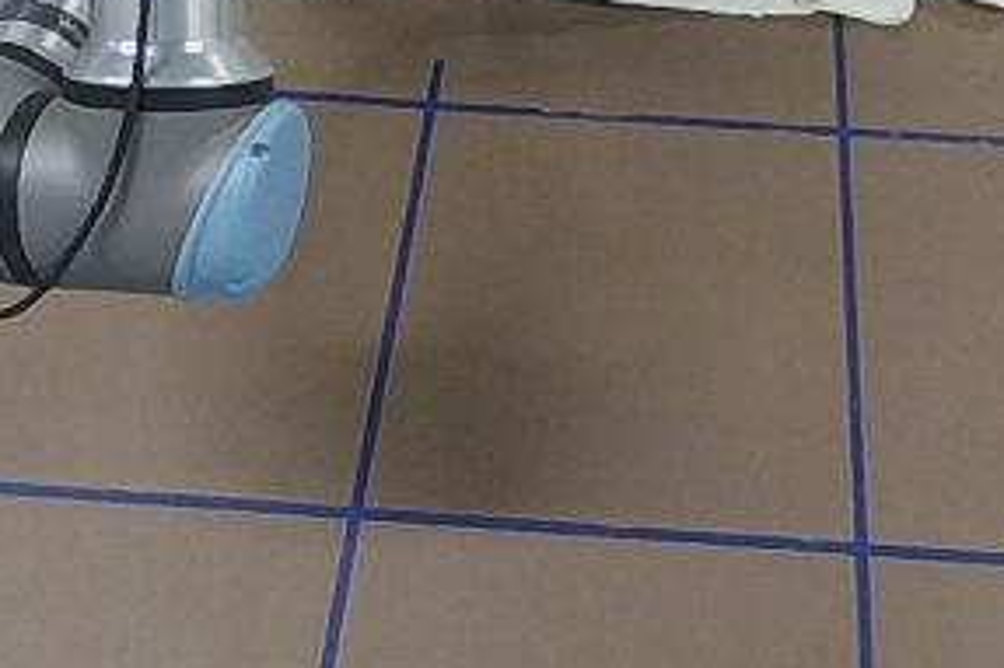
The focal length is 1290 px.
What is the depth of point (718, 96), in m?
1.264
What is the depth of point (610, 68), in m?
1.283
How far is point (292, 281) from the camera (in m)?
1.148
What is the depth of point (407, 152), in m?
1.223
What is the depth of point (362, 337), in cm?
111.5
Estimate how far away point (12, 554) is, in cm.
100.7
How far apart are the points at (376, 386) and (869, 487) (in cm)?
41.4
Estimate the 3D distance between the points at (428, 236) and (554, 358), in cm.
16.7
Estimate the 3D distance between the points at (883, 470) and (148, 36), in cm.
66.7
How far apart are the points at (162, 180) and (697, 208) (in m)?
0.591
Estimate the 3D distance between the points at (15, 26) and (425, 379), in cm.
44.5
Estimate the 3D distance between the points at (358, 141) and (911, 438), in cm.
57.0
